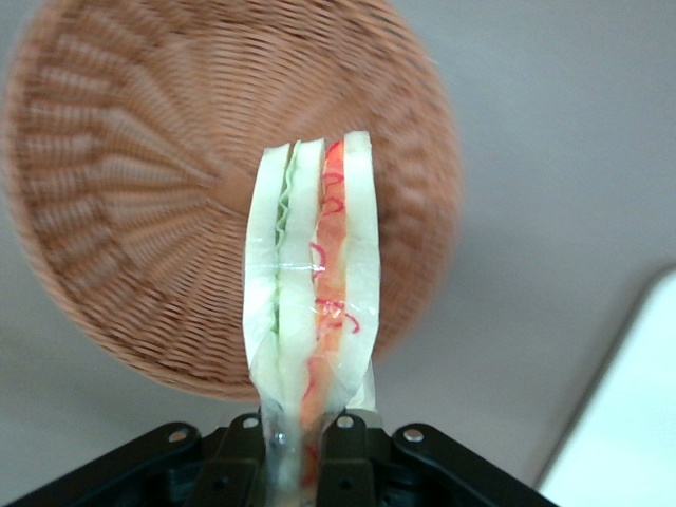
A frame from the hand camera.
Depth of the spot at pixel (25, 413) from the viewer (cm)?
=> Estimated at 38.6 centimetres.
If you stretched a string from the sandwich at (314, 297) straight to the spot at pixel (162, 187), how long would it be (cm)?
=> About 21.4 centimetres, straight-line.
Find the depth of the sandwich at (314, 297). Measure in cm.
=> I'd estimate 14.0 centimetres.
